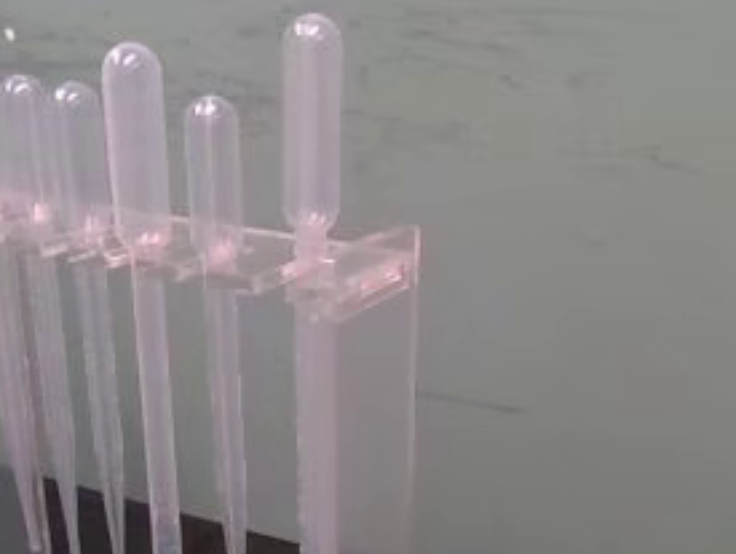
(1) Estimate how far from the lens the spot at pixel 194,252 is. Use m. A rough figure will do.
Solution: Around 0.29m
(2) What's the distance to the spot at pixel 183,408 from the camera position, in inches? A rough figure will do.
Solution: Around 29in
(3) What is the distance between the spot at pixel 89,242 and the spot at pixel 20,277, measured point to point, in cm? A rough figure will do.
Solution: Around 6cm
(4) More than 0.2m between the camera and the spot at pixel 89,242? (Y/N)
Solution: Y
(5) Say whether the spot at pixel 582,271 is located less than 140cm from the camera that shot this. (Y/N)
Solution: Y
